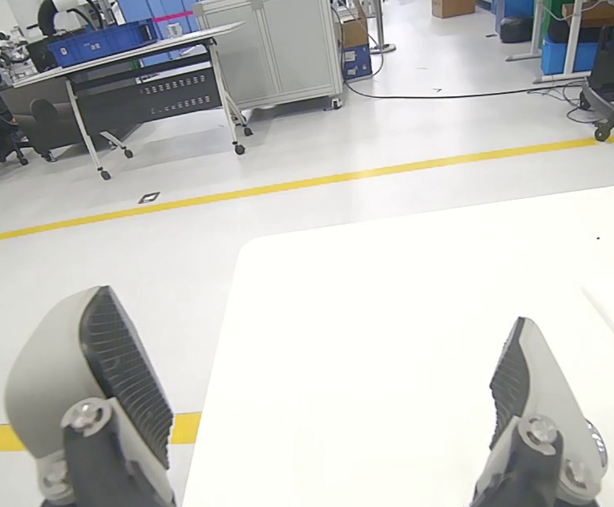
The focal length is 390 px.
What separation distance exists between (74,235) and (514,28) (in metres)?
3.83

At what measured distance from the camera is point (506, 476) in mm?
69

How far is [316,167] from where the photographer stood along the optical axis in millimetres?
2326

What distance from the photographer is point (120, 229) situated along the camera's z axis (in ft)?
7.09

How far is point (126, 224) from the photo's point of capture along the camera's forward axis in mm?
2192

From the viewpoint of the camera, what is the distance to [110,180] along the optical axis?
2791mm

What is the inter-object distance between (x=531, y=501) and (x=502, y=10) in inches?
179.47

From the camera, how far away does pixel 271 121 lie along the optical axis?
3.08 m

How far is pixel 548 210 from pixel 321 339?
32.0 cm

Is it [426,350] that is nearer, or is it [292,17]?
[426,350]

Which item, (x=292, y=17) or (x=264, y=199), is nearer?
(x=264, y=199)

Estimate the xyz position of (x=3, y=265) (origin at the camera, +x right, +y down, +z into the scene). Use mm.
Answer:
(-1656, 61, 2122)

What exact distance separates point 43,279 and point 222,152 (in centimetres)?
139.1

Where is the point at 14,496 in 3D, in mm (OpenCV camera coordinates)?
(-830, 676, 998)

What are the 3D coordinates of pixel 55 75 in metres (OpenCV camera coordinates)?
(-1.576, -1.115, 2.556)

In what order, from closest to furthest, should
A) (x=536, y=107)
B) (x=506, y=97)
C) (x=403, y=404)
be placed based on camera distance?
(x=403, y=404) → (x=536, y=107) → (x=506, y=97)

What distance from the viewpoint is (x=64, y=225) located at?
93.26 inches

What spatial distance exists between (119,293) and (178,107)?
1.63 metres

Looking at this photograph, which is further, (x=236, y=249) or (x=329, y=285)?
(x=236, y=249)

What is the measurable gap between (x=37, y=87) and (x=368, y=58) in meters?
2.61

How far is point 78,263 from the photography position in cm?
197.5

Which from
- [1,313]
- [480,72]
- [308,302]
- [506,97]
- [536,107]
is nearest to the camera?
[308,302]

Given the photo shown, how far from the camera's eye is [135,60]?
2661mm
